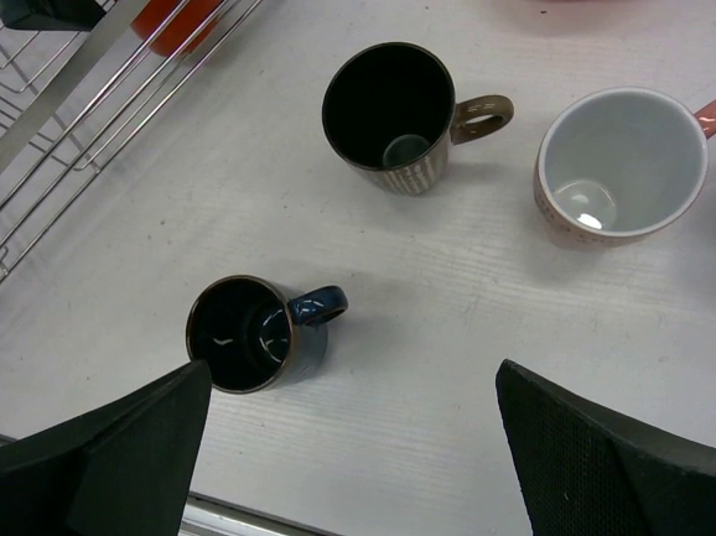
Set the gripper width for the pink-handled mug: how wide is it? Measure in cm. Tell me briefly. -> Close to 6.8 centimeters.
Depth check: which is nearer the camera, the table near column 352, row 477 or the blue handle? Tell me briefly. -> It's the blue handle.
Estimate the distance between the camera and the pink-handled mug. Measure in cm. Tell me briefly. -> Approximately 25.2 centimeters.
